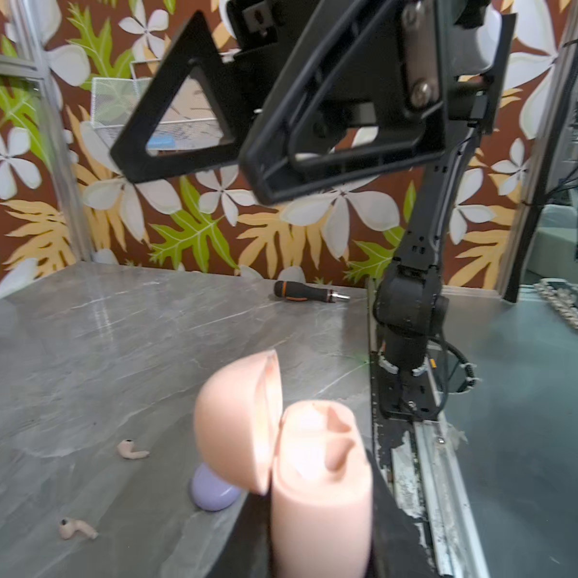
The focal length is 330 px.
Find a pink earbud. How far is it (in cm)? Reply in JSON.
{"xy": [69, 526], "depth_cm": 28.4}
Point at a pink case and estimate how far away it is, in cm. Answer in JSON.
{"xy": [303, 454], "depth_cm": 7.0}
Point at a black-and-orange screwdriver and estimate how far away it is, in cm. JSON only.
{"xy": [287, 290], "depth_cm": 64.7}
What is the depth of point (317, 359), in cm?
50.4
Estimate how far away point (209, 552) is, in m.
0.273
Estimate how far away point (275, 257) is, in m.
0.784
